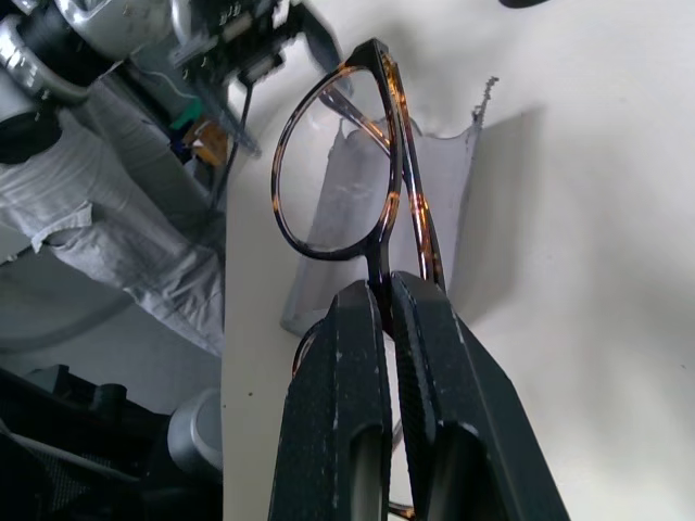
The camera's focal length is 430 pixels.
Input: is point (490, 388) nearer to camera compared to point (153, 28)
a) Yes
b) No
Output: a)
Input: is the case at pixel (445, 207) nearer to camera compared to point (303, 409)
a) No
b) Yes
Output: a)
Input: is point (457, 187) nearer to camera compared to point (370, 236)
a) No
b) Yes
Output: a)
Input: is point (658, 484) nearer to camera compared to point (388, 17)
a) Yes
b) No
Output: a)
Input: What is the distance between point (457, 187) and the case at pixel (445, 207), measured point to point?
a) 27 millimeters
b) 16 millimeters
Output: b)
